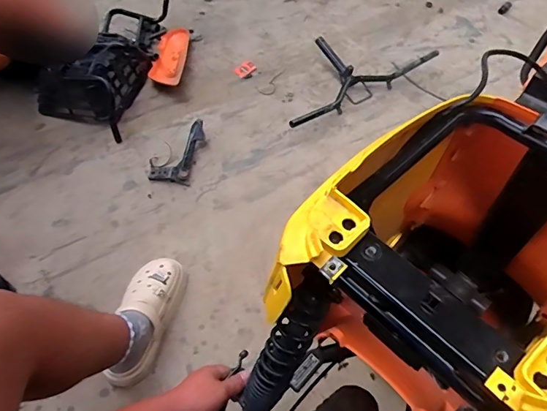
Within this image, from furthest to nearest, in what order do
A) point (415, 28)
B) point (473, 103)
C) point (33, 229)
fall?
point (415, 28) > point (33, 229) > point (473, 103)

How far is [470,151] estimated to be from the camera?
561 millimetres

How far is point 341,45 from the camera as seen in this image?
4.954ft

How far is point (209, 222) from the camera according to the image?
3.637ft

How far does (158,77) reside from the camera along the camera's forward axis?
4.649 feet

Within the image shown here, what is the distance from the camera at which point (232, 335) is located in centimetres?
93.4

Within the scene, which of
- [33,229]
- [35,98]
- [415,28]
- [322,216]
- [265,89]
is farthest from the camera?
[415,28]

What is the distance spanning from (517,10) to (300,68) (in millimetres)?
964

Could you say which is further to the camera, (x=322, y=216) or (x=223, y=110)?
(x=223, y=110)

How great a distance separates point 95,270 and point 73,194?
23.7 cm

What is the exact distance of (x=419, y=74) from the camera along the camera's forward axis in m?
1.431

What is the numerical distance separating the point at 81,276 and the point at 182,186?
0.333 meters

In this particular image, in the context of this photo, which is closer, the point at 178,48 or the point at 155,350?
the point at 155,350

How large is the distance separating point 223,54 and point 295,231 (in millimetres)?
1329

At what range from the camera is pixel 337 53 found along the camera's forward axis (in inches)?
58.12

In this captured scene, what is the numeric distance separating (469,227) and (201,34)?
4.281 feet

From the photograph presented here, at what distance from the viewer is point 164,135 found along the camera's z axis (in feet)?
4.169

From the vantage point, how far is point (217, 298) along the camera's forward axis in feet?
3.234

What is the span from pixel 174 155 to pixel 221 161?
0.457 ft

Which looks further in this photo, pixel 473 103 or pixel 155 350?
pixel 155 350

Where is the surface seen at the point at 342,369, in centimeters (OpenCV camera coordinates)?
(14.7, 34.7, 90.3)

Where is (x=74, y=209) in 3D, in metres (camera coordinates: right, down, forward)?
(-0.511, 0.010, 1.115)

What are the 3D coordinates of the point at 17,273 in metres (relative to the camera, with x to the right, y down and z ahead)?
(-0.613, 0.163, 1.043)
